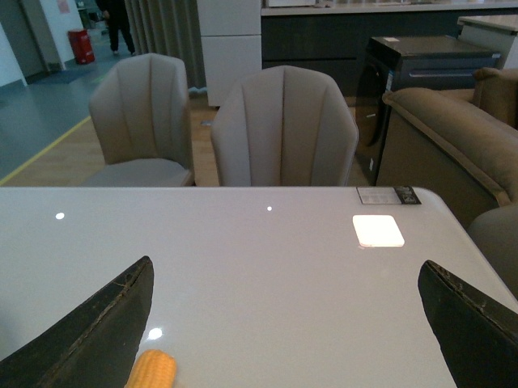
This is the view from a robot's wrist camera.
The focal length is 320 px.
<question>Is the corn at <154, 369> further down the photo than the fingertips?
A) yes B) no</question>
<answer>A</answer>
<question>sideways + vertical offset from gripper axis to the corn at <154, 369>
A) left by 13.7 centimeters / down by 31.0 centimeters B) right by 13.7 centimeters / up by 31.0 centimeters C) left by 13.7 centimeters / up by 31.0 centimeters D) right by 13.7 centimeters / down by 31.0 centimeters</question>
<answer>A</answer>
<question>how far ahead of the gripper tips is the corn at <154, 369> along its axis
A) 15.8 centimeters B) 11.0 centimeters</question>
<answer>A</answer>
